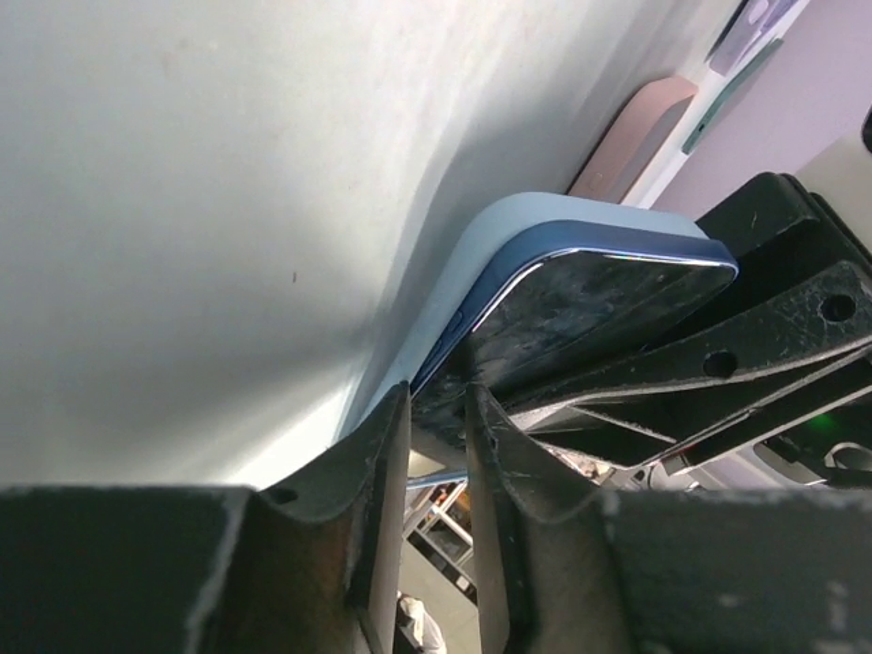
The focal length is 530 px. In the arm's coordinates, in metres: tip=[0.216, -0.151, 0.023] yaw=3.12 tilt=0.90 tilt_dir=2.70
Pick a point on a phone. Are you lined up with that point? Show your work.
Phone: at (586, 307)
Where the gripper would land, going straight down: (402, 367)
Gap right in the picture ~ 0.039 m
Gap up in the picture ~ 0.021 m
Picture right, in the arm's axes = (cos(yaw), sin(yaw)) = (cos(3.12), sin(3.12)) = (-1.000, 0.022)
Picture up, in the arm's axes = (-sin(yaw), cos(yaw)) = (-0.022, -1.000)
Move = gap right * picture right + gap up * picture up = 0.039 * (-1.000, 0.022) + 0.021 * (-0.022, -1.000) = (-0.039, -0.020) m
Target = tip + move = (0.216, -0.151) + (-0.039, -0.020) = (0.177, -0.171) m
Distance to move = sqrt((-0.039)**2 + (-0.020)**2) = 0.044 m
Lined up (within 0.02 m)? 0.044 >= 0.02, so no
